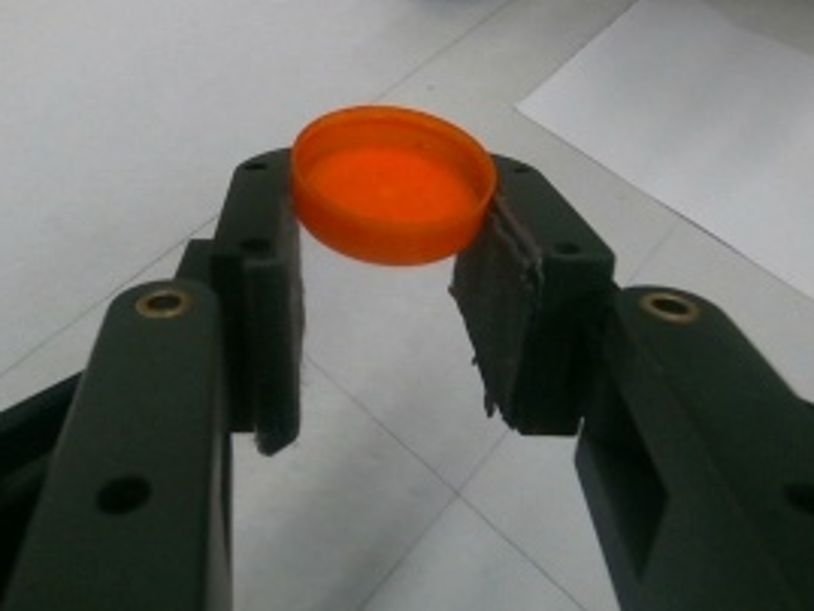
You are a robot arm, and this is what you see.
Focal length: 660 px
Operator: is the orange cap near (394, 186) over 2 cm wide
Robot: yes
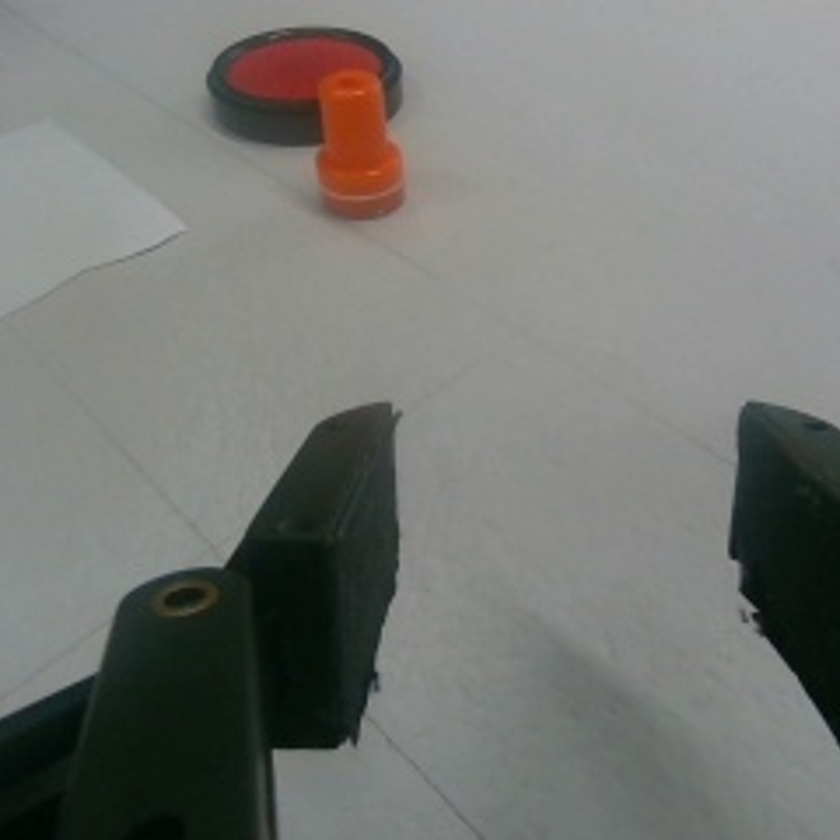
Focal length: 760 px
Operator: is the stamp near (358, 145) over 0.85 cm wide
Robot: yes
